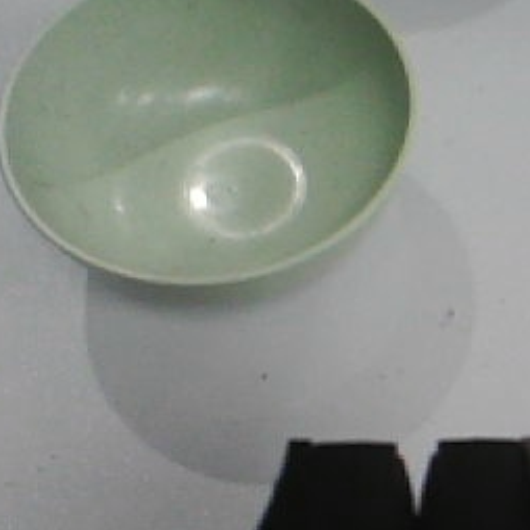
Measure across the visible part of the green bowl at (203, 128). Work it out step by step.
Physical span ~ 13.3 cm
Edge pixels: (1, 121), (410, 121)
Span in pixels = 410 - 1 = 409 px
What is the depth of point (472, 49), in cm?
42.0
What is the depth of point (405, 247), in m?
0.373
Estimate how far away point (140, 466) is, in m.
0.331
